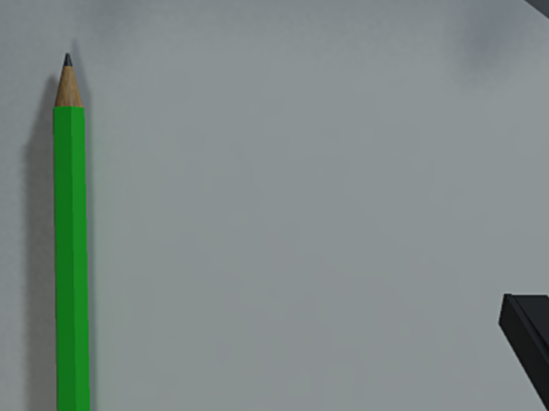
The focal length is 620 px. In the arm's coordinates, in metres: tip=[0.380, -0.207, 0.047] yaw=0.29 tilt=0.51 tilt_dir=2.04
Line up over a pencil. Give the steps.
Pencil: at (70, 262)
Going straight down, the gripper lands at: (268, 271)
Gap right in the image ≈ -0.060 m
Gap up in the image ≈ 0.003 m
Image right, in the arm's axes = (cos(yaw), sin(yaw)) = (cos(0.29), sin(0.29)) = (0.958, 0.286)
Image up, in the arm's axes = (-sin(yaw), cos(yaw)) = (-0.286, 0.958)
Move = gap right * image right + gap up * image up = -0.060 * (0.958, 0.286) + 0.003 * (-0.286, 0.958) = (-0.058, -0.014) m
New position = tip + move = (0.380, -0.207) + (-0.058, -0.014) = (0.322, -0.221) m
Distance to move = sqrt((-0.058)^2 + (-0.014)^2) = 0.060 m
Lined up before moving (within 0.02 m)? 0.060 >= 0.02, so no
